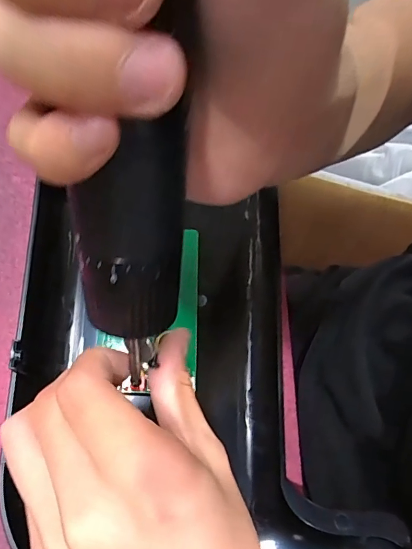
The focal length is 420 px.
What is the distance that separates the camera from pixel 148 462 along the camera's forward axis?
0.11m

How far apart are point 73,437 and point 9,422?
0.04m

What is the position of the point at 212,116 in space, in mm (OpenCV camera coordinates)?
(0, -41, 137)

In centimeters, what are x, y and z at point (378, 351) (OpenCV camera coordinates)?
(16.4, 8.8, 41.8)

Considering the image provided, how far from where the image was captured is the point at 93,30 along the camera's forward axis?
9.2 cm

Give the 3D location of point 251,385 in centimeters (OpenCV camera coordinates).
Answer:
(2.5, 7.3, 24.2)

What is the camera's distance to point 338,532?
195 mm

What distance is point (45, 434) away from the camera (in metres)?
0.13

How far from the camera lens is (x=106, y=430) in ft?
0.38

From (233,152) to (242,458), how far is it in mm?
163

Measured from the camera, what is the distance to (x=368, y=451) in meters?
0.39

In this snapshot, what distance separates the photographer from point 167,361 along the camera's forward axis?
0.17 m

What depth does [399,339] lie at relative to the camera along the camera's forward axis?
41.4 centimetres

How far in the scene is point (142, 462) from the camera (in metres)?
0.11
